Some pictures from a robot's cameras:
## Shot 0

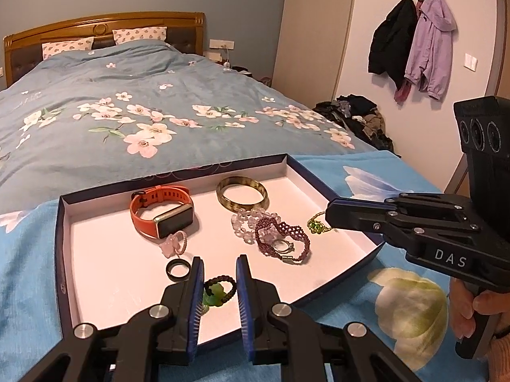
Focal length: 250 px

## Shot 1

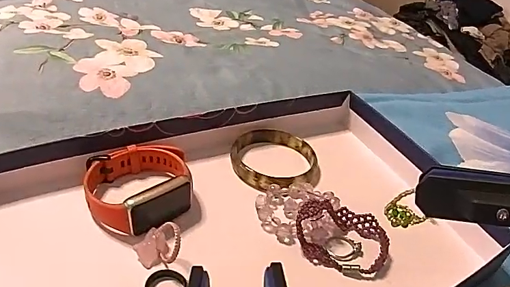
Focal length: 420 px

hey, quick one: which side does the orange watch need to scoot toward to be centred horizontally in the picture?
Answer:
right
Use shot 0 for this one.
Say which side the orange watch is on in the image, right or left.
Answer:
left
